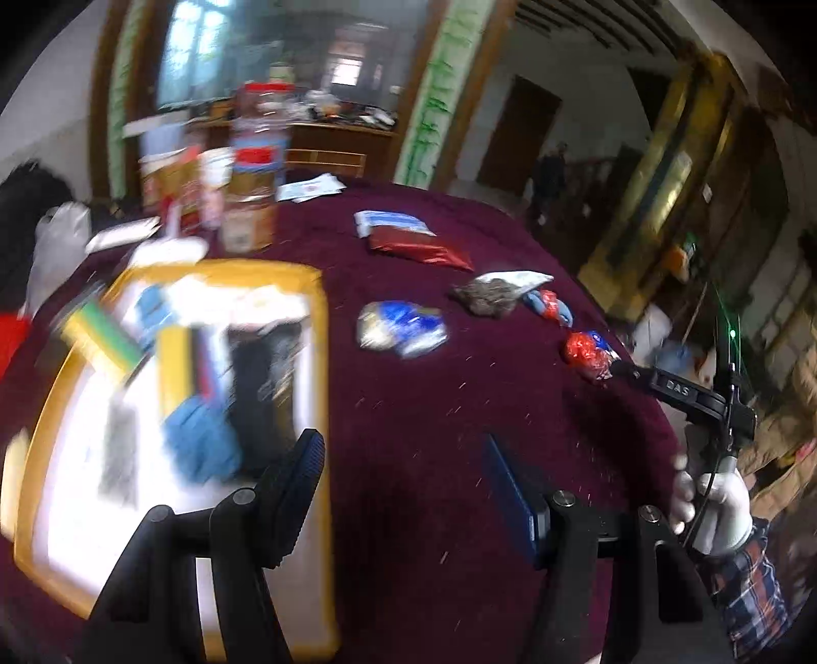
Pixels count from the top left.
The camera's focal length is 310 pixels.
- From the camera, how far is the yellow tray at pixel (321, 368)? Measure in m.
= 0.223
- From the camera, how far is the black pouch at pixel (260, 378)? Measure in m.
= 0.204
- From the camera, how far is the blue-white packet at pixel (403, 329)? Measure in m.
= 0.304
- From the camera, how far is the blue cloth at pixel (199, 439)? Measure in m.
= 0.167
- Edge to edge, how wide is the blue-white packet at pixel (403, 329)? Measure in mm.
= 54
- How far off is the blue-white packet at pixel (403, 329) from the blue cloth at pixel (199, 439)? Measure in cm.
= 20.5
